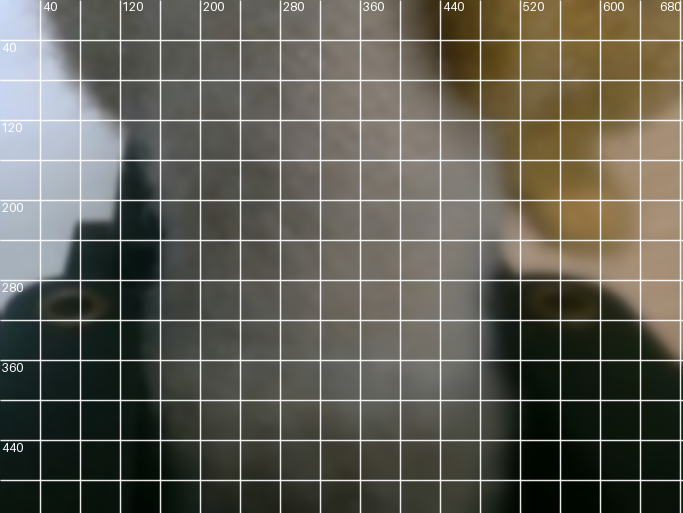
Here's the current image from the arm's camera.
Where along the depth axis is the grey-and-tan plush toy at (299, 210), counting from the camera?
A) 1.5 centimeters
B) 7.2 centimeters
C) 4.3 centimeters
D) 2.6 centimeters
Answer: B
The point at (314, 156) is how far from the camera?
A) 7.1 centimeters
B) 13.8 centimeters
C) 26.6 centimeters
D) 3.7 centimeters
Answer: A
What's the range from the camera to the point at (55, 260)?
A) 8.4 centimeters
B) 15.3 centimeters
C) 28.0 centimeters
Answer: C
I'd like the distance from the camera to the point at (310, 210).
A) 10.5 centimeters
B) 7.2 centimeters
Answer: B
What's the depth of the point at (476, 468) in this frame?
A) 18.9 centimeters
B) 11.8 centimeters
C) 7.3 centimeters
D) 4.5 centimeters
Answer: C
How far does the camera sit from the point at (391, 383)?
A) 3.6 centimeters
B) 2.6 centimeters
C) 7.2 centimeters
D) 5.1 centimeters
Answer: C
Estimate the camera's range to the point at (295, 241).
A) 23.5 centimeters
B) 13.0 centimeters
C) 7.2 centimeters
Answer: C
